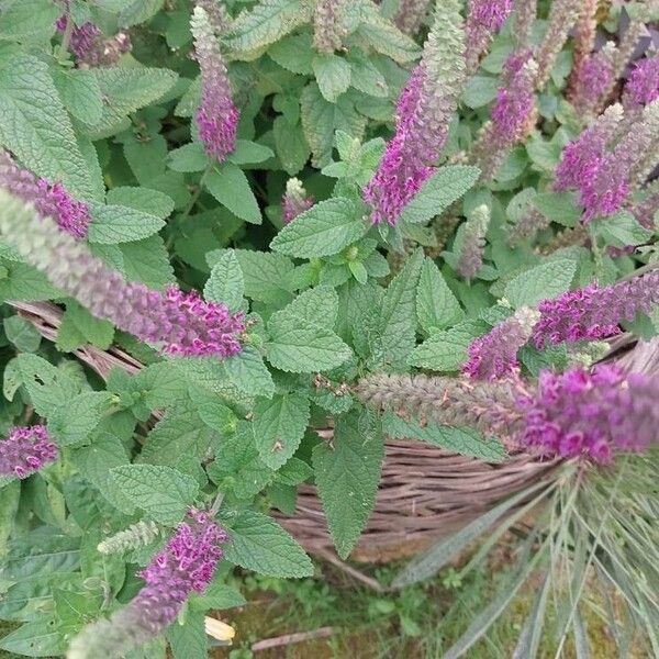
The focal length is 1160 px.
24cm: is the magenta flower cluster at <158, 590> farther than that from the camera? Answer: yes
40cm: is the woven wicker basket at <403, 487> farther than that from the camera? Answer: yes
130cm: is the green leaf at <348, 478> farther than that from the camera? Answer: no
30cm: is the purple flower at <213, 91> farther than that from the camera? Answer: yes
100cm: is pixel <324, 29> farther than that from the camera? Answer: no
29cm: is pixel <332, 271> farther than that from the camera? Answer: yes
